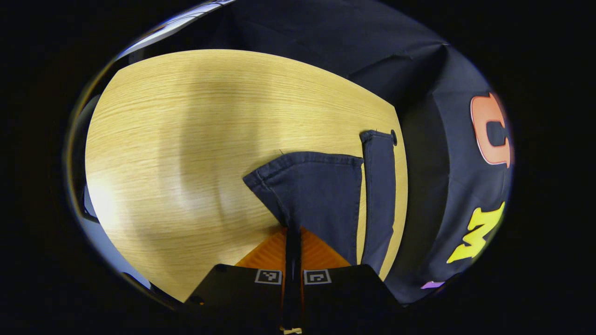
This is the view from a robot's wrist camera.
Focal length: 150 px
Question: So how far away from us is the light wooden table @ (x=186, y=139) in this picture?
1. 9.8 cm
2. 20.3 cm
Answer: 1

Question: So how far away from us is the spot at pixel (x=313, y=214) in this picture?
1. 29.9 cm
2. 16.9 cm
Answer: 2

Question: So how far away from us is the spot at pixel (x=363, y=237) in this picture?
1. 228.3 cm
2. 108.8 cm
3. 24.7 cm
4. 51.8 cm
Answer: 3

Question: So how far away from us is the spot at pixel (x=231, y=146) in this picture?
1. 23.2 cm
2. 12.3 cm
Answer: 2

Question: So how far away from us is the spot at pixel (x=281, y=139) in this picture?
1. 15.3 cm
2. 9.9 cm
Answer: 1

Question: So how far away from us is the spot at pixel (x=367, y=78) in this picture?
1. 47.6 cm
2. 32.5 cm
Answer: 1

